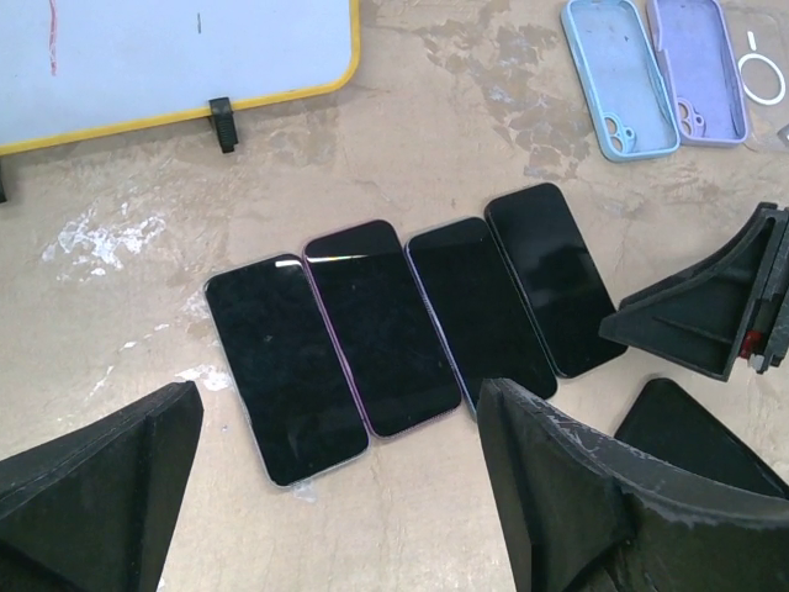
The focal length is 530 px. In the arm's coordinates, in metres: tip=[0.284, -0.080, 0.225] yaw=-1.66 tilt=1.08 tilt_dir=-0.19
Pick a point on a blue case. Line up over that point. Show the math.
Blue case: at (609, 74)
Spot straight below the gripper: (294, 413)
Offset right in the image ≈ 0.262 m
Offset up in the image ≈ 0.292 m
Image right, in the arm's axes = (cos(yaw), sin(yaw)) = (cos(-1.66), sin(-1.66)) = (-0.089, -0.996)
Image up, in the arm's axes = (-sin(yaw), cos(yaw)) = (0.996, -0.089)
Move = offset right × image right + offset up × image up = 0.262 × (-0.089, -0.996) + 0.292 × (0.996, -0.089) = (0.268, -0.287) m
Goal = tip + move = (0.284, -0.080) + (0.268, -0.287) = (0.552, -0.367) m
Distance to move = √(0.268² + (-0.287)²) = 0.393 m
Lined up before moving (within 0.02 m)? 0.393 ≥ 0.02, so no
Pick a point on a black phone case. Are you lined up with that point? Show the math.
Black phone case: at (702, 438)
Spot straight below the gripper: (294, 413)
Offset right in the image ≈ 0.315 m
Offset up in the image ≈ -0.016 m
Image right, in the arm's axes = (cos(yaw), sin(yaw)) = (cos(-1.66), sin(-1.66)) = (-0.089, -0.996)
Image up, in the arm's axes = (-sin(yaw), cos(yaw)) = (0.996, -0.089)
Move = offset right × image right + offset up × image up = 0.315 × (-0.089, -0.996) + (-0.016) × (0.996, -0.089) = (-0.044, -0.312) m
Goal = tip + move = (0.284, -0.080) + (-0.044, -0.312) = (0.240, -0.392) m
Distance to move = √((-0.044)² + (-0.312)²) = 0.315 m
Lined up (within 0.02 m)? 0.315 ≥ 0.02, so no
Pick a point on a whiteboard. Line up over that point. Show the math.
Whiteboard: at (85, 62)
Spot straight below the gripper: (294, 413)
Offset right in the image ≈ -0.133 m
Offset up in the image ≈ 0.198 m
Image right, in the arm's axes = (cos(yaw), sin(yaw)) = (cos(-1.66), sin(-1.66)) = (-0.089, -0.996)
Image up, in the arm's axes = (-sin(yaw), cos(yaw)) = (0.996, -0.089)
Move = offset right × image right + offset up × image up = -0.133 × (-0.089, -0.996) + 0.198 × (0.996, -0.089) = (0.209, 0.115) m
Goal = tip + move = (0.284, -0.080) + (0.209, 0.115) = (0.493, 0.035) m
Distance to move = √(0.209² + 0.115²) = 0.239 m
Lined up before moving (within 0.02 m)? 0.239 ≥ 0.02, so no
